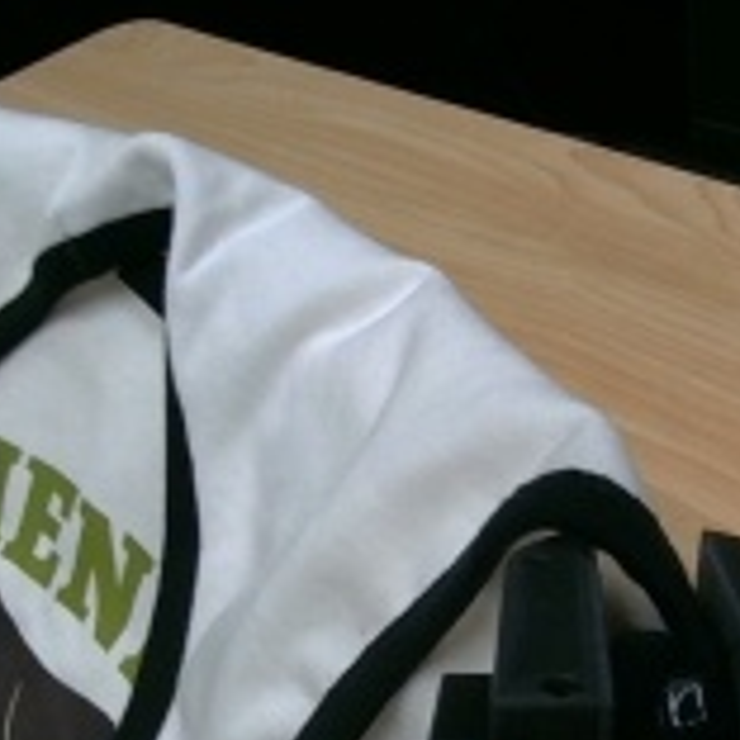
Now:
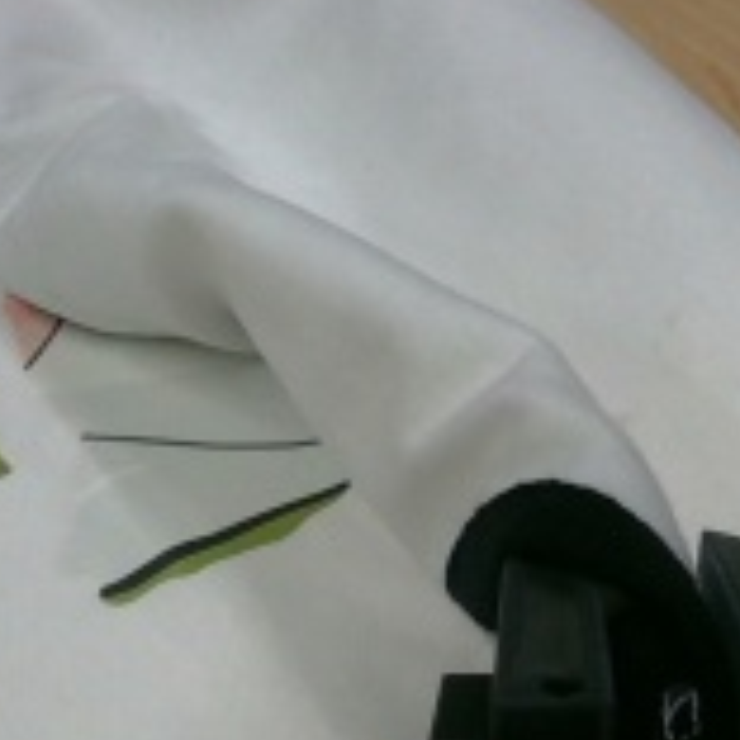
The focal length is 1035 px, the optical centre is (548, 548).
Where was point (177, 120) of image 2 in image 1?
out of view
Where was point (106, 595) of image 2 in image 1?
out of view
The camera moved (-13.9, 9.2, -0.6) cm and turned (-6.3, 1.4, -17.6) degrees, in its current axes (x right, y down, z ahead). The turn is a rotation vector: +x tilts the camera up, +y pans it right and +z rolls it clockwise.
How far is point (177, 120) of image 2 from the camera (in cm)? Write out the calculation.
In image 1: out of view, so can't triangulate
Depth ≈ 17.9 cm
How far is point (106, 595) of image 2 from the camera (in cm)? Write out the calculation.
In image 1: out of view, so can't triangulate
Depth ≈ 15.3 cm
